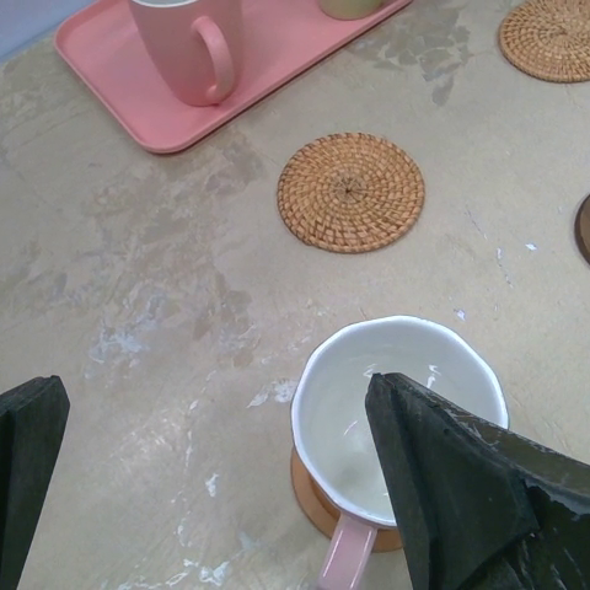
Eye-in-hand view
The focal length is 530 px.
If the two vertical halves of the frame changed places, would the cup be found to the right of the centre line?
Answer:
yes
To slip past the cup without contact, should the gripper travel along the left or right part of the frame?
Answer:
right
